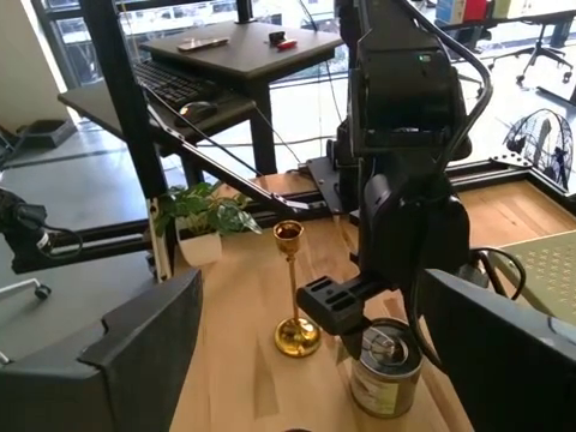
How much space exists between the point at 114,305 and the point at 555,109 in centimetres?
335.6

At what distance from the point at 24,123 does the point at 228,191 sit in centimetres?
352.6

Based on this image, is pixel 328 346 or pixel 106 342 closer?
pixel 106 342

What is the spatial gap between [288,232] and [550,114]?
1.748 meters

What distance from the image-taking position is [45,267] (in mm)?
708

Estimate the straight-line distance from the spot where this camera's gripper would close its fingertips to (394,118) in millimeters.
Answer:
207

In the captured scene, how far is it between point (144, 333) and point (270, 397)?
0.458 m

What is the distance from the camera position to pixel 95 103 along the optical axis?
3.598 ft

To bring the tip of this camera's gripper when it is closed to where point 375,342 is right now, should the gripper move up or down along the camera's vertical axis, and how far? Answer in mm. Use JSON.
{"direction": "down", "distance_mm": 122}

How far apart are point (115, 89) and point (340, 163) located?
15.43 inches

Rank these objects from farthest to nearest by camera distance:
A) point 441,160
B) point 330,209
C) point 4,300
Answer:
point 4,300, point 330,209, point 441,160

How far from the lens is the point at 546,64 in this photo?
3.622 m

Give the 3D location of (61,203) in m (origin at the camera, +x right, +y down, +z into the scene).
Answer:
(-1.459, -0.082, 2.472)

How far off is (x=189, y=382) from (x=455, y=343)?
1.594 ft

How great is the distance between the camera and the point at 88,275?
1.876 m

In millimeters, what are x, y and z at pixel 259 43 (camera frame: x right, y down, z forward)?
(-94, -571, 1283)

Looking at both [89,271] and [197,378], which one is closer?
[197,378]

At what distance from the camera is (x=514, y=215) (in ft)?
2.380

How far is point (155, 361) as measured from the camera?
0.075 metres

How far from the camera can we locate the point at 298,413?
1.518ft

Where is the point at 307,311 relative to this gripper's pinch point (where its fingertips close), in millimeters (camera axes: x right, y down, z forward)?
(8, 66, 235)

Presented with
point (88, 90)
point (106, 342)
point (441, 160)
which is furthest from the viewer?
point (88, 90)

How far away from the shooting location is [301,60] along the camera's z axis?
1.176 meters

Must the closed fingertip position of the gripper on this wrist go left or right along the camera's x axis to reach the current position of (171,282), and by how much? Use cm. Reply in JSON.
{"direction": "left", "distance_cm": 3.7}

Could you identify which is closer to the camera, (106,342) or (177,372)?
(106,342)

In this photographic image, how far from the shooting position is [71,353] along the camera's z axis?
2.37 inches

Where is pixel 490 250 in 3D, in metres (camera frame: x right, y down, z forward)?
(0.231, 0.039, 0.446)
